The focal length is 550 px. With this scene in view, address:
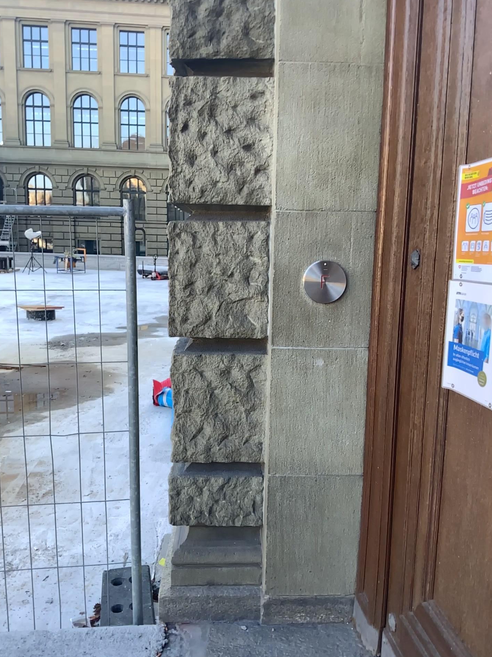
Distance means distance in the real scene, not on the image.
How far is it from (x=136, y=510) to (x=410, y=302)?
1472mm

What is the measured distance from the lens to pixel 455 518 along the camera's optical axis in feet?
4.91

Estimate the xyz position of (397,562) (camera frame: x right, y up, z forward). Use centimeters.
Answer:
(52, -80, 190)

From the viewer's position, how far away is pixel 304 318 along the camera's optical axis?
2.06 metres

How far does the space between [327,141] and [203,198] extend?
49 centimetres

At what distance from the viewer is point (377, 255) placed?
2.01 metres

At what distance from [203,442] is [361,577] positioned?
79 centimetres

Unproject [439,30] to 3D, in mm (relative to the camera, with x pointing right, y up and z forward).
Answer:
(553, 852, 1563)

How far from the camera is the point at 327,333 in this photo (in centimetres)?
207

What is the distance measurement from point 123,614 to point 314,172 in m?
2.18

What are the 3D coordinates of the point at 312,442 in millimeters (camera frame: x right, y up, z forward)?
(257, -442, 2134)

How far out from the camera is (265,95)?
6.53ft

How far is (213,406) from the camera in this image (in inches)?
85.6

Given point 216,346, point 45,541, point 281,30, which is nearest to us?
point 281,30

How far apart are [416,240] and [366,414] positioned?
2.33 ft

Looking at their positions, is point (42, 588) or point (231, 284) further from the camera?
point (42, 588)

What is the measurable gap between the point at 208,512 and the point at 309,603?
55 centimetres

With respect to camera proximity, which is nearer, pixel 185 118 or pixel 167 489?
pixel 185 118

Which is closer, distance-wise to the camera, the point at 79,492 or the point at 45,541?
the point at 79,492

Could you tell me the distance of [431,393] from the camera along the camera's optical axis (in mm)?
1637

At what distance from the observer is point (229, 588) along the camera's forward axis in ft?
7.43

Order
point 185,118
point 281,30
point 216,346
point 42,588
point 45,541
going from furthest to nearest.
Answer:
1. point 45,541
2. point 42,588
3. point 216,346
4. point 185,118
5. point 281,30

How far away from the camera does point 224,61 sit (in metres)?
2.01
